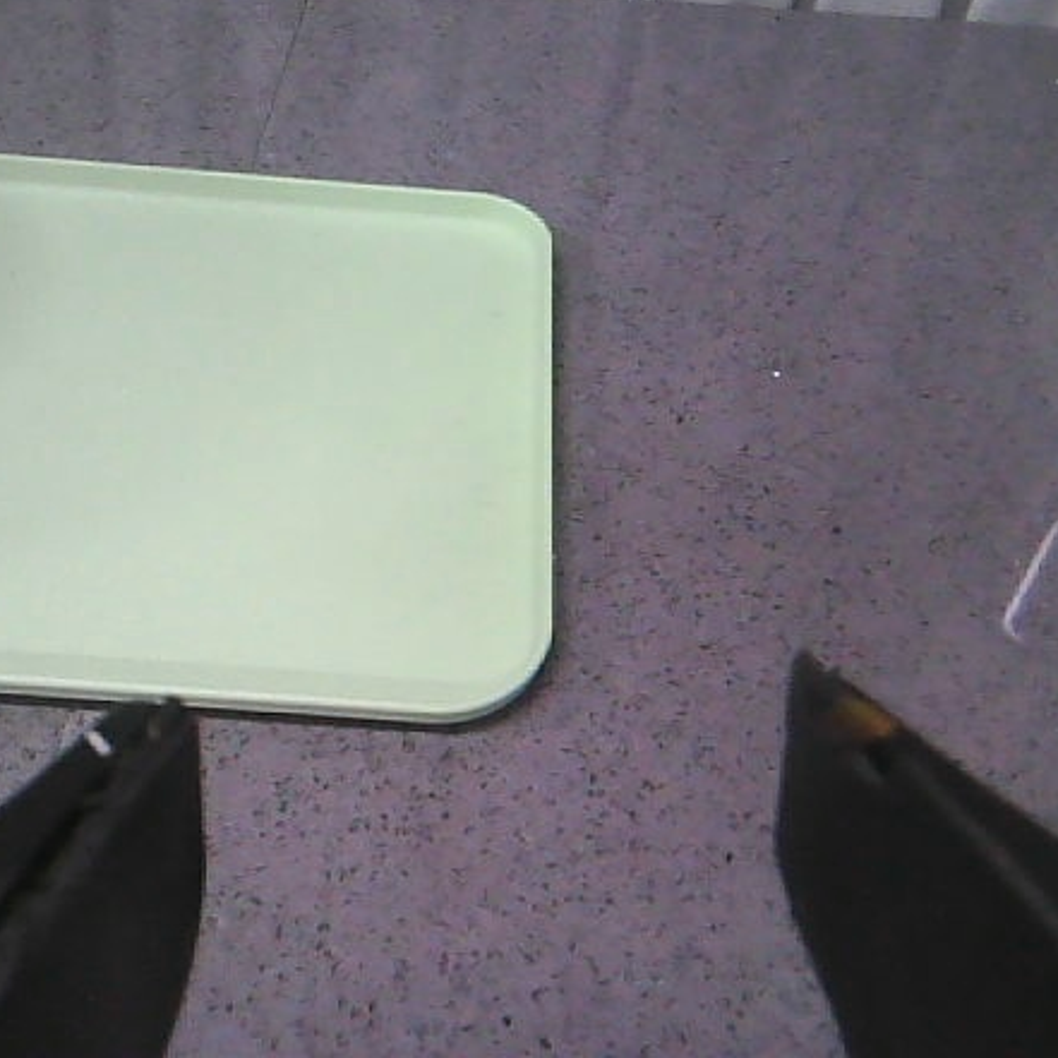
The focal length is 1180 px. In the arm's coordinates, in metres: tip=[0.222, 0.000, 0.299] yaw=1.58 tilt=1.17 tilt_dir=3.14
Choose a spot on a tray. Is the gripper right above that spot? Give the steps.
Tray: pixel (61, 428)
Spot straight below the gripper: below the image
Offset right in the image ≈ -0.139 m
Offset up in the image ≈ 0.240 m
Image right, in the arm's axes = (cos(yaw), sin(yaw)) = (cos(1.58), sin(1.58)) = (-0.009, 1.000)
Image up, in the arm's axes = (-sin(yaw), cos(yaw)) = (-1.000, -0.009)
Move = offset right * image right + offset up * image up = -0.139 * (-0.009, 1.000) + 0.240 * (-1.000, -0.009) = (-0.239, -0.141) m
Goal = tip + move = (0.222, 0.000) + (-0.239, -0.141) = (-0.017, -0.141) m
Length of the move = sqrt((-0.239)^2 + (-0.141)^2) = 0.277 m
Lined up (within 0.02 m)? 0.277 >= 0.02, so no
